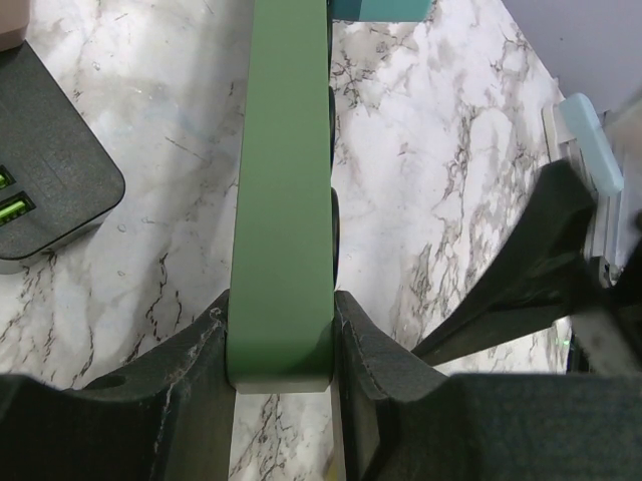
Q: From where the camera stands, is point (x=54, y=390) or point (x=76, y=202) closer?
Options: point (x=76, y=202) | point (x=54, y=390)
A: point (x=54, y=390)
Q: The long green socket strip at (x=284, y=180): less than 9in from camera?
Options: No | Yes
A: Yes
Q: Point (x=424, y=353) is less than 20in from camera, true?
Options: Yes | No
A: Yes
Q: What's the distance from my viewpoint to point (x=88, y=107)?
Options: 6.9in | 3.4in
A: 6.9in
